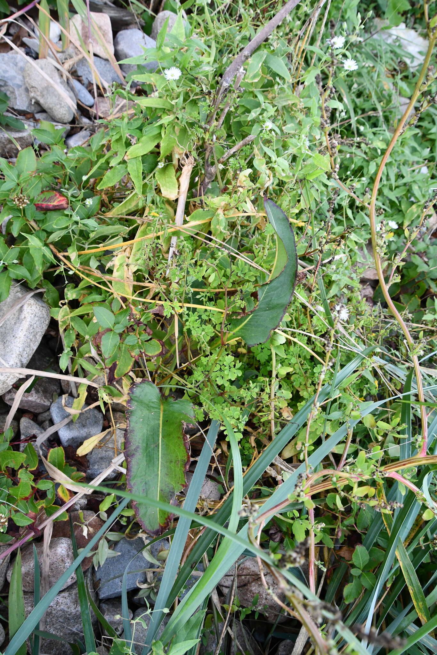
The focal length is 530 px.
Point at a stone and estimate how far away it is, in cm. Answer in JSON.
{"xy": [55, 563], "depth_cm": 57.3}
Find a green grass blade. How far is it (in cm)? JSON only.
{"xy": [182, 532], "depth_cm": 50.6}
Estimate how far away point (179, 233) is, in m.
0.597
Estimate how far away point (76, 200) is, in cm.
60.9
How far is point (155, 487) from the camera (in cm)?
52.3
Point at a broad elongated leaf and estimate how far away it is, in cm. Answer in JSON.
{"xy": [156, 451], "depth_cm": 53.7}
